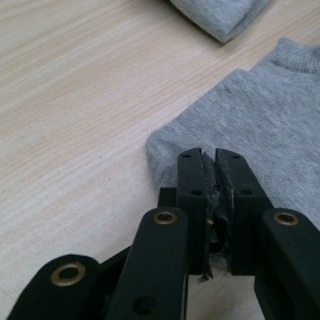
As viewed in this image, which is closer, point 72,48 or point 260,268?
point 260,268

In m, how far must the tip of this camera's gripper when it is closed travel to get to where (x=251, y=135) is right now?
0.029

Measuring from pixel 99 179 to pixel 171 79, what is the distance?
63 mm

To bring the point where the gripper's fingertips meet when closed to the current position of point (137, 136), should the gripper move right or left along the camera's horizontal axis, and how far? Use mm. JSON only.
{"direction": "left", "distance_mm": 29}

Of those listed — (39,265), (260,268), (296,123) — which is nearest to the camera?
(260,268)

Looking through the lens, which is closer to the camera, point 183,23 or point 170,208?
point 170,208

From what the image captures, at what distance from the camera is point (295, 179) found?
10.1cm

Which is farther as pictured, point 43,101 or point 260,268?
point 43,101

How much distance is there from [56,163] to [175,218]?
7.3 cm

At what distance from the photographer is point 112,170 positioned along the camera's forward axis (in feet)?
0.403

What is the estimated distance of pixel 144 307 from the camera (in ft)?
0.161

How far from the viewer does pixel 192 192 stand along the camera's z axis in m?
0.079

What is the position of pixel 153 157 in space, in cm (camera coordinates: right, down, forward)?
(-0.2, -0.1, 11.8)

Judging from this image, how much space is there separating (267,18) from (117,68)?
96 millimetres

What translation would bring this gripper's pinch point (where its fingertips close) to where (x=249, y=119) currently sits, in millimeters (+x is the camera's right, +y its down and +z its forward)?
(22, -26, 18)

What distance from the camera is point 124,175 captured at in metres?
0.122

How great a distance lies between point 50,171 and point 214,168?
69 mm

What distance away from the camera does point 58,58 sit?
0.512ft

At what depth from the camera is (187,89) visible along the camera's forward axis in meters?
0.143

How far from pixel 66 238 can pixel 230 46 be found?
0.127 m

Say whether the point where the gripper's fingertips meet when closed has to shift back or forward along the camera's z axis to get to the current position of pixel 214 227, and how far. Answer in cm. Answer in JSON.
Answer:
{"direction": "back", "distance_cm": 2.8}

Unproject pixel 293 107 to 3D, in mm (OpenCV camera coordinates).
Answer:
(63, -25, 131)

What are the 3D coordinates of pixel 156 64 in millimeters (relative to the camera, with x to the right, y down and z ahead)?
(-1, -50, 152)

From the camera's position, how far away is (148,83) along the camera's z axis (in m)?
0.145

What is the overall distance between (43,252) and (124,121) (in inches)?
2.48

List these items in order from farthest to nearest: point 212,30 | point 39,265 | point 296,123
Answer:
point 212,30
point 296,123
point 39,265

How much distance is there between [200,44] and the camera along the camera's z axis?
15.8cm
